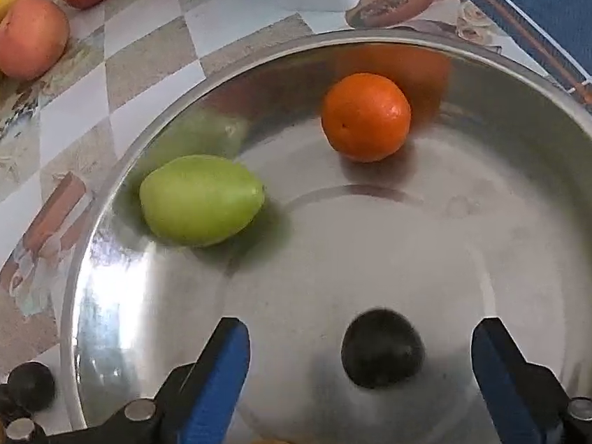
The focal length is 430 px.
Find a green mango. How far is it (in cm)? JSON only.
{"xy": [198, 200], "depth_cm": 15.7}
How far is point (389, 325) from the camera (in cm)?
13.9
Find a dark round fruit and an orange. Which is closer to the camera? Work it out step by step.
Dark round fruit: pixel (384, 352), depth ≈ 13.4 cm
Orange: pixel (365, 112), depth ≈ 16.1 cm
Comparison: 13.4 < 16.1
Answer: dark round fruit
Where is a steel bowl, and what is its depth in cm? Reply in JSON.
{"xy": [508, 210], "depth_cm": 16.6}
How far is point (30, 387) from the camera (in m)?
0.155
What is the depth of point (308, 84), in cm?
18.7
